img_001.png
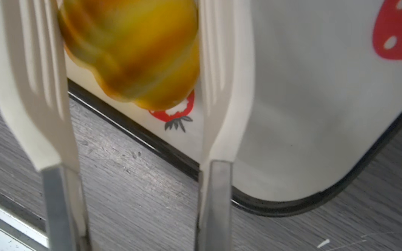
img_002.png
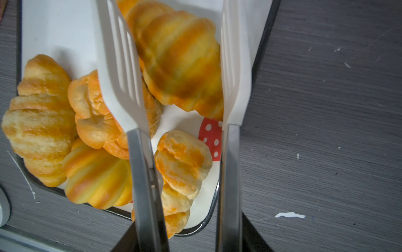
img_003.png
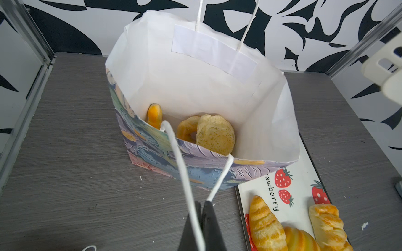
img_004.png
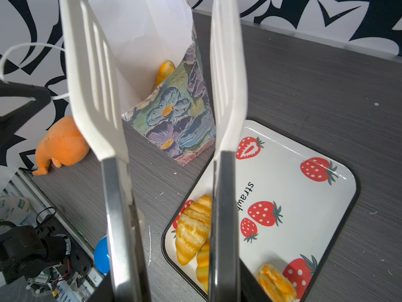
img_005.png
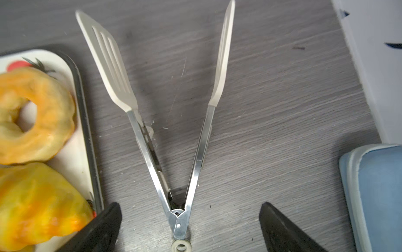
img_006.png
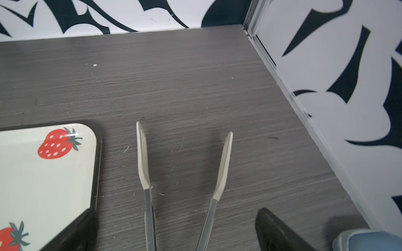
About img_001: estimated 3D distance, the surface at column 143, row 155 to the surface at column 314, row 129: 10.1 centimeters.
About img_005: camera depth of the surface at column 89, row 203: 16.6 centimeters.
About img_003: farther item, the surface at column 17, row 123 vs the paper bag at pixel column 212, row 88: The surface at column 17, row 123.
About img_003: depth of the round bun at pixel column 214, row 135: 31.4 centimeters.
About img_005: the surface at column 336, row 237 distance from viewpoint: 19.7 centimeters.
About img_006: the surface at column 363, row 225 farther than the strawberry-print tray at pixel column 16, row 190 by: 7.2 centimeters.
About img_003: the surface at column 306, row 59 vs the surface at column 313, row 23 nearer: The surface at column 313, row 23.
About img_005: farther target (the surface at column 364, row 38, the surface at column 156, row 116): The surface at column 364, row 38.
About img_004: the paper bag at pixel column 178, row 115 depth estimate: 26.6 centimeters.
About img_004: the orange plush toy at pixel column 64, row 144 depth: 41.1 centimeters.
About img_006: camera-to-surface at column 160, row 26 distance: 45.3 centimeters.
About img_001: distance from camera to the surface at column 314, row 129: 15.8 centimeters.
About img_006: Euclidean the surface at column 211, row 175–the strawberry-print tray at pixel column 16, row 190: 27.9 centimeters.
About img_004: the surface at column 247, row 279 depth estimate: 7.2 centimeters.
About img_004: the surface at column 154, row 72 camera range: 41.5 centimeters.
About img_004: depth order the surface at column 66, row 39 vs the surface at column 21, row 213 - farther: The surface at column 21, row 213.
